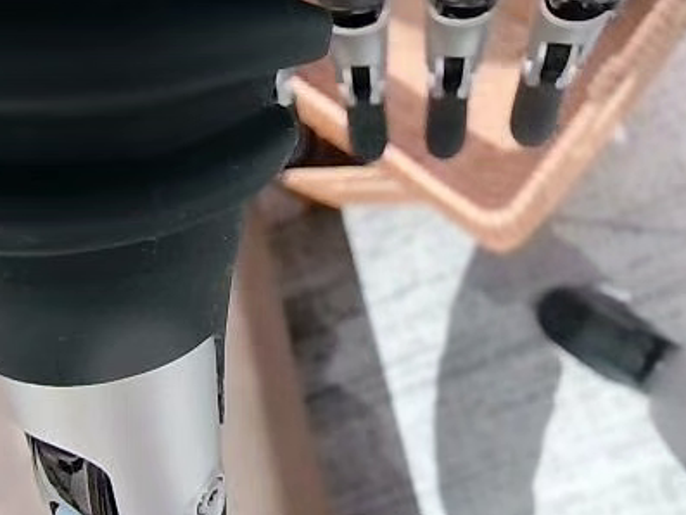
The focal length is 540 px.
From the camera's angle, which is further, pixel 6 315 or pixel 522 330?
pixel 522 330

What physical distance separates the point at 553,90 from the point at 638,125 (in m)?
0.483

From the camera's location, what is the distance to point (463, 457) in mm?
574

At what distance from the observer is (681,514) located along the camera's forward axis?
502 mm

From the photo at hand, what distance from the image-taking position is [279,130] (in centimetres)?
6.4

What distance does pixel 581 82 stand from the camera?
47.0cm

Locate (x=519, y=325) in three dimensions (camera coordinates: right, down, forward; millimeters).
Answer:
(192, 74, 581)

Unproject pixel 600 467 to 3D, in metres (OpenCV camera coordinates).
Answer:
(0.260, 0.212, 0.530)

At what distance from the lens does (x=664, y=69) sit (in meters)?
0.578

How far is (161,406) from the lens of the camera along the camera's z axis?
65 mm

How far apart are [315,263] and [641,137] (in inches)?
15.17

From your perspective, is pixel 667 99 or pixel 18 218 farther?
pixel 667 99

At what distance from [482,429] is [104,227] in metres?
0.583

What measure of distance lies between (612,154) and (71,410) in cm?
62.1

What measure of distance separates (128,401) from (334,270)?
0.595m

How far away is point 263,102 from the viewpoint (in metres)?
0.063

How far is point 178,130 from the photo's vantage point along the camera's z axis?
5.3cm

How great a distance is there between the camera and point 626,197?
57.0 cm

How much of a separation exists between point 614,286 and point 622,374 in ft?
0.309

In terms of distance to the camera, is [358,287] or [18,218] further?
[358,287]

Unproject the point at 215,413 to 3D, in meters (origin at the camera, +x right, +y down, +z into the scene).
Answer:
(-0.017, 0.022, 0.075)

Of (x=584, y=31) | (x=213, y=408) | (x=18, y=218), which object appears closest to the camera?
(x=18, y=218)

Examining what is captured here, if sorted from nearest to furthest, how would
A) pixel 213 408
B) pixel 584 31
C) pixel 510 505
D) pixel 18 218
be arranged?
pixel 18 218, pixel 213 408, pixel 584 31, pixel 510 505
